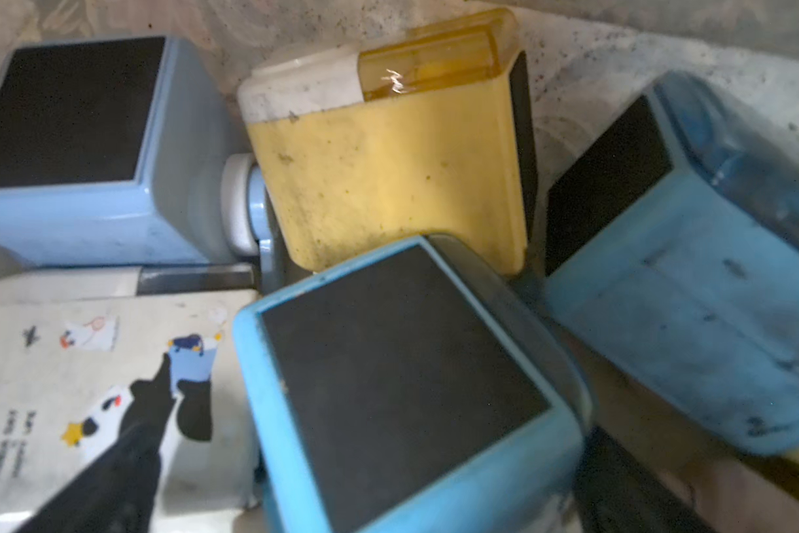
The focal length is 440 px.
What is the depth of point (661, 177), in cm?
9.4
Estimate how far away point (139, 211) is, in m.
0.101
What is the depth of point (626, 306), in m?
0.103
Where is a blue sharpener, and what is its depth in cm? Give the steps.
Pixel: (459, 463)
Opposite edges: (262, 452), (587, 390)
Apparent size = √((587 - 262)² + (452 - 390)²) = 331 px
Real size ≈ 5.6 cm
Depth = focal length · real size / apparent size = 440 · 5.6 / 331 = 7.4 cm
